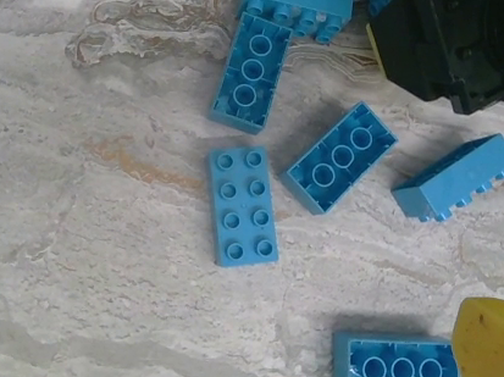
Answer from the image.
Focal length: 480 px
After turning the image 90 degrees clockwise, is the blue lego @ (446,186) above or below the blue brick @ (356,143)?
Below
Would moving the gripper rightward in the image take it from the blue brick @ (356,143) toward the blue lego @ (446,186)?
Yes
